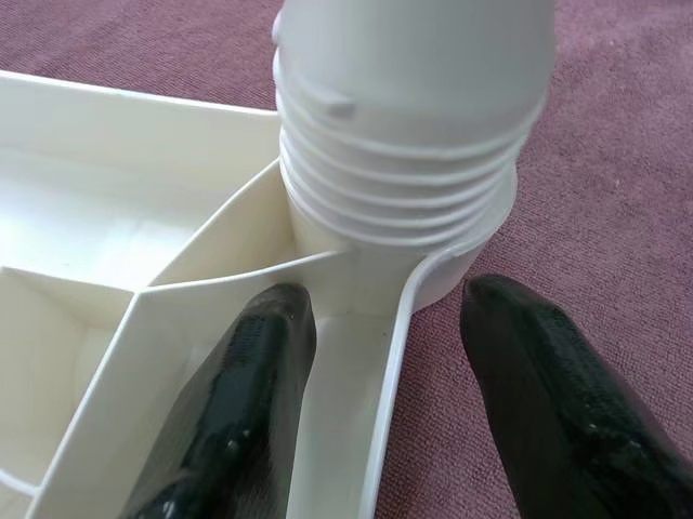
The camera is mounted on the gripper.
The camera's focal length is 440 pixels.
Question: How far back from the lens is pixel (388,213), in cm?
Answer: 8.4 cm.

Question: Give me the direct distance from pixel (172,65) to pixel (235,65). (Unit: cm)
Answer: 2.7 cm.

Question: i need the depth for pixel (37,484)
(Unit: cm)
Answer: 8.4 cm.

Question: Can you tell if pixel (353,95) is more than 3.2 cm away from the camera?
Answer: Yep.

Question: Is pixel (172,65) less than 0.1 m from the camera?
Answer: Nope.

